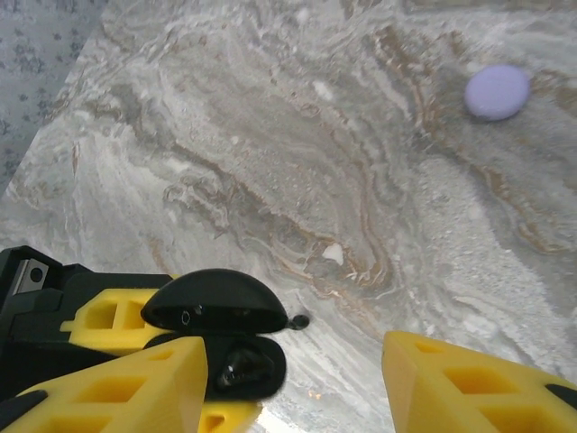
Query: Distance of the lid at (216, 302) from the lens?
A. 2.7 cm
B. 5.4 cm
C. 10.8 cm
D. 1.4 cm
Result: C. 10.8 cm
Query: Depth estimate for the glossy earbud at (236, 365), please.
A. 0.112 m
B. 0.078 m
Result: A. 0.112 m
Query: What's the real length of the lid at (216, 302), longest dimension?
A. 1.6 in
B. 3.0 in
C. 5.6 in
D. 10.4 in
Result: A. 1.6 in
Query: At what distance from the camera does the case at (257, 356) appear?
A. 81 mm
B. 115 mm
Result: B. 115 mm
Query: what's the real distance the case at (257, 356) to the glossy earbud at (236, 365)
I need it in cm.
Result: 0.7 cm
